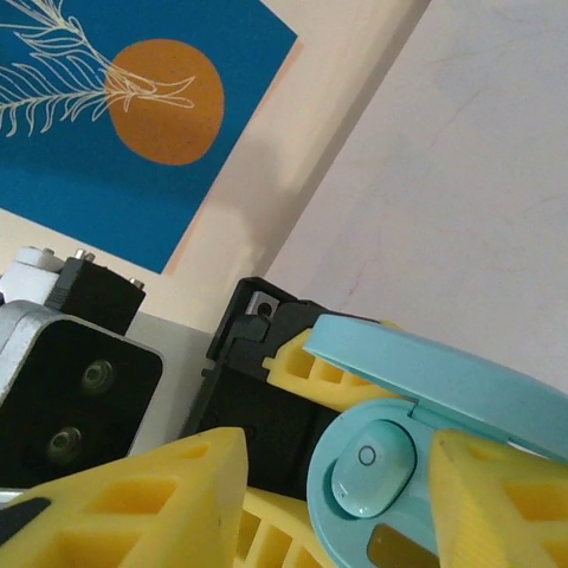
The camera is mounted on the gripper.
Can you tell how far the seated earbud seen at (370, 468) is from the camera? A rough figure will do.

0.10 m or so.

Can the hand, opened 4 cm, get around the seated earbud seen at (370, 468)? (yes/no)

Yes

